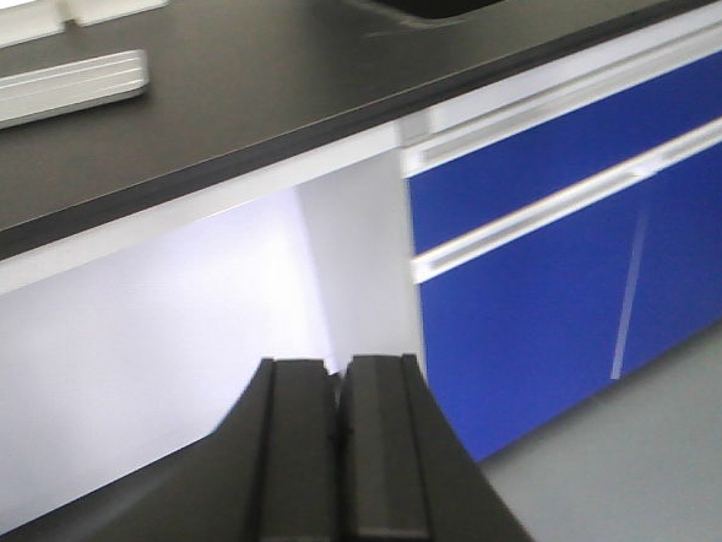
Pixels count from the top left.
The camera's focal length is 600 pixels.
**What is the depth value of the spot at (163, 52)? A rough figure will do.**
70 centimeters

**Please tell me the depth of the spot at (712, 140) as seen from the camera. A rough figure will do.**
88 centimeters

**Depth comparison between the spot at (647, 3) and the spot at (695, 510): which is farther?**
The spot at (695, 510)

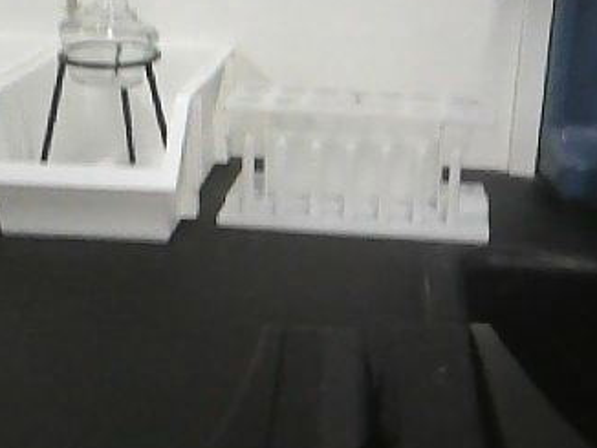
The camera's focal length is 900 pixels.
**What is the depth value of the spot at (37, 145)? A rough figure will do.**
78 centimeters

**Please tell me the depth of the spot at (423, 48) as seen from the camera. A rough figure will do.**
85 centimeters

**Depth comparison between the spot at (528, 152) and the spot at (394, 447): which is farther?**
The spot at (528, 152)

